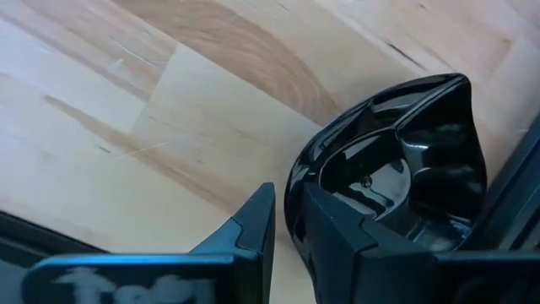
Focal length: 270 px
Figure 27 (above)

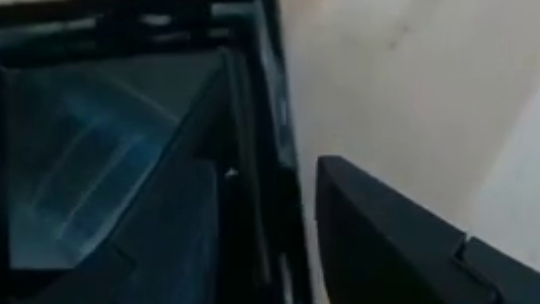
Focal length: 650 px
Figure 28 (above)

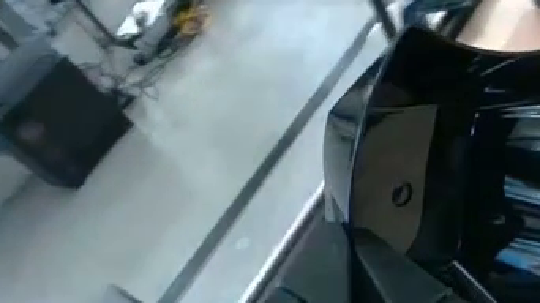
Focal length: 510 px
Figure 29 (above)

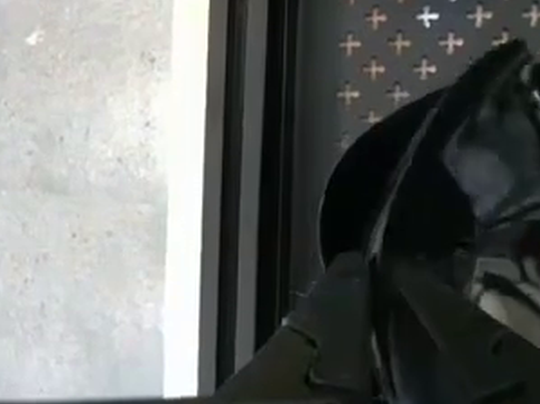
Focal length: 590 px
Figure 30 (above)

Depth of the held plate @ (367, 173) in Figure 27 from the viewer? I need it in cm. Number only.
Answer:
12.4
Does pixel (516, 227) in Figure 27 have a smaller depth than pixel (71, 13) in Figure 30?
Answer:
yes
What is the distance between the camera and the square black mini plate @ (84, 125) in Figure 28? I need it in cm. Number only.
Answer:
11.5
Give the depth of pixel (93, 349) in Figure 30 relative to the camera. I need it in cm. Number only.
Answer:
124.0
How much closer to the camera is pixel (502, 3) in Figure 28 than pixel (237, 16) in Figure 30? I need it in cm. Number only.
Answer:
5.8
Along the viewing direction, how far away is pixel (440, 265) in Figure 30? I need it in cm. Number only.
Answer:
11.0
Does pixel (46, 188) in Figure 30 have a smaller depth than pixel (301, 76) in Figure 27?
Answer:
no
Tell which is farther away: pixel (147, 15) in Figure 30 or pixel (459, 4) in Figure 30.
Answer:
pixel (147, 15) in Figure 30
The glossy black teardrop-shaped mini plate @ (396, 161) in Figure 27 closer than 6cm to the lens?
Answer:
no
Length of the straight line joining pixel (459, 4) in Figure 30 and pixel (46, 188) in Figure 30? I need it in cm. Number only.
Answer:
119.1
